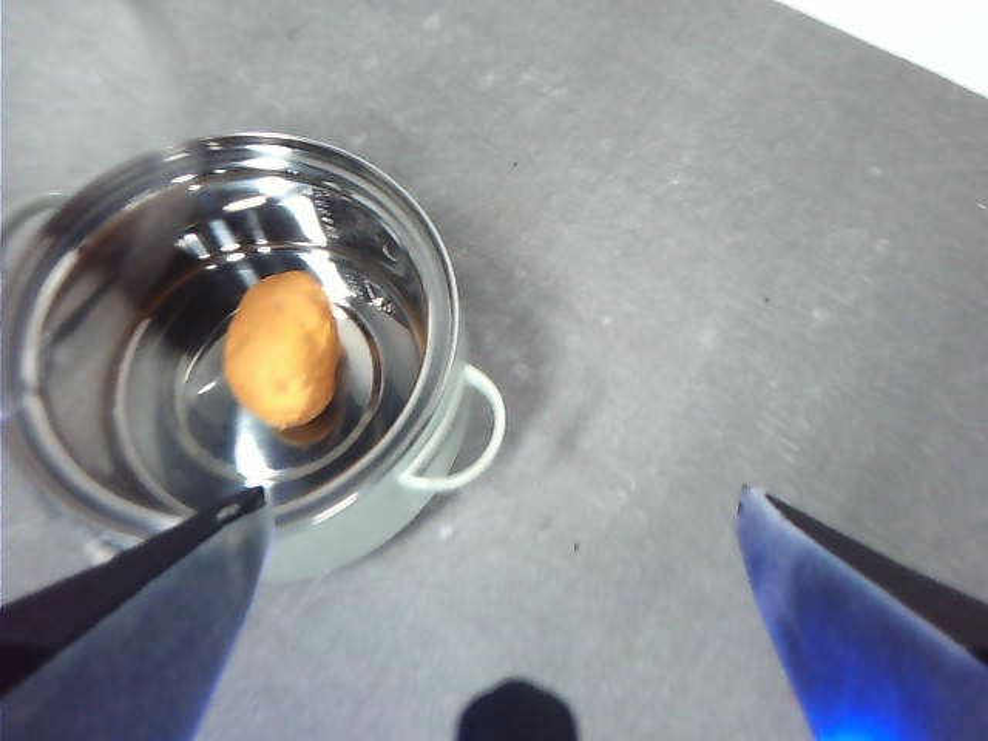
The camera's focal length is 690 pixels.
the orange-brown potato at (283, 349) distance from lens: 38.9cm
